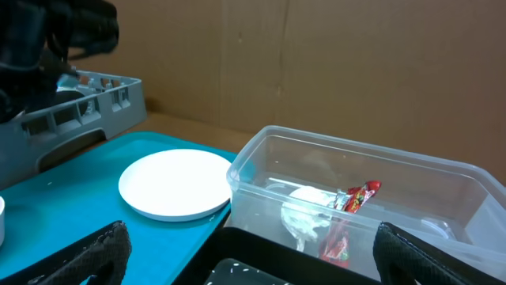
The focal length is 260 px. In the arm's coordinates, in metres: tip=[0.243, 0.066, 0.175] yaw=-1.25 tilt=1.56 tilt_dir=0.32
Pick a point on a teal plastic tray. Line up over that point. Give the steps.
Teal plastic tray: pixel (67, 202)
Going straight down, the gripper lands: below the picture
Error right in the picture ≈ -0.255 m
Error up in the picture ≈ 0.225 m
Picture right, in the arm's axes = (cos(yaw), sin(yaw)) = (cos(-1.25), sin(-1.25)) = (0.315, -0.949)
Picture up, in the arm's axes = (-sin(yaw), cos(yaw)) = (0.949, 0.315)
Move = error right · picture right + error up · picture up = -0.255 · (0.315, -0.949) + 0.225 · (0.949, 0.315) = (0.133, 0.313) m
New position = tip + move = (0.243, 0.066) + (0.133, 0.313) = (0.376, 0.379) m
Length of the move = √(0.133² + 0.313²) = 0.340 m
Already lined up (within 0.02 m)? 0.340 ≥ 0.02, so no
